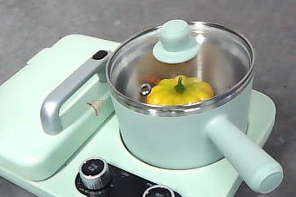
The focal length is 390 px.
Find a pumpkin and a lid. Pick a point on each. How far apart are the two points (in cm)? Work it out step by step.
Pumpkin: pixel (180, 91), depth ~ 44.1 cm
Lid: pixel (180, 45), depth ~ 39.1 cm
Difference across the image ~ 4.0 cm
Depth difference = 44.1 - 39.1 = 5.0 cm
Distance = sqrt(difference across the image**2 + depth difference**2) = sqrt(4.0**2 + 5.0**2) = 6.4 cm
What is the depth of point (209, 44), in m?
0.444
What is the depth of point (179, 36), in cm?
38.5
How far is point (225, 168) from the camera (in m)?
0.423
